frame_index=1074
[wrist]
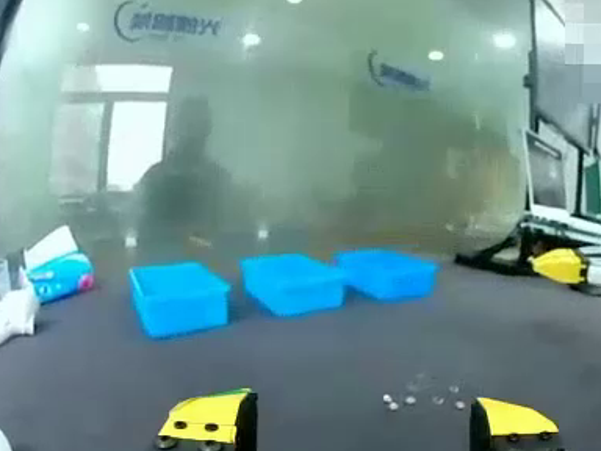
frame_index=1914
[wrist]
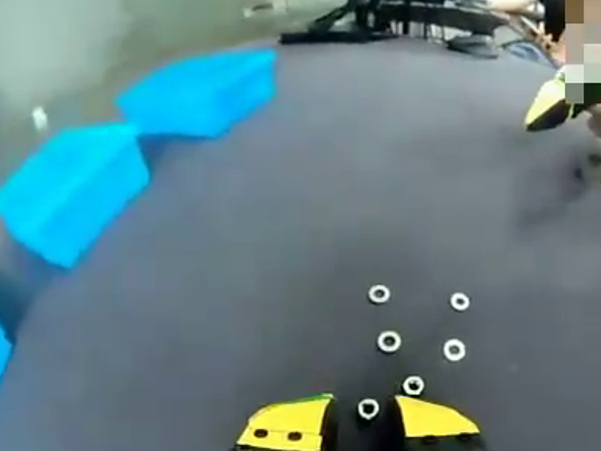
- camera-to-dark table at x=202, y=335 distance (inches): 5.9
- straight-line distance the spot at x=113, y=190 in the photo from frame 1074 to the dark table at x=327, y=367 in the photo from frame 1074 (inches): 20.8
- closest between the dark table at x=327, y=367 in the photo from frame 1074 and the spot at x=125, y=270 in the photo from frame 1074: dark table at x=327, y=367 in the photo from frame 1074
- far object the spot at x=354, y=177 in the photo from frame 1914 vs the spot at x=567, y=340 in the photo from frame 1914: spot at x=354, y=177 in the photo from frame 1914
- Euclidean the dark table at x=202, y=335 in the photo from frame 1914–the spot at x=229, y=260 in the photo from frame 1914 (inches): 1.9
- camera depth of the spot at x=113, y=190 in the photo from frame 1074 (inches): 22.9
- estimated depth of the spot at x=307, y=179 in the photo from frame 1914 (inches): 9.1
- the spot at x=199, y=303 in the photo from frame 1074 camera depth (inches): 15.3
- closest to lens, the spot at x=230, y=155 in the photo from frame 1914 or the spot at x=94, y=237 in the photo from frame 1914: spot at x=94, y=237 in the photo from frame 1914
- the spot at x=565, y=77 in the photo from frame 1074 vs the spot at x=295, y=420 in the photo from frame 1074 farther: spot at x=565, y=77 in the photo from frame 1074
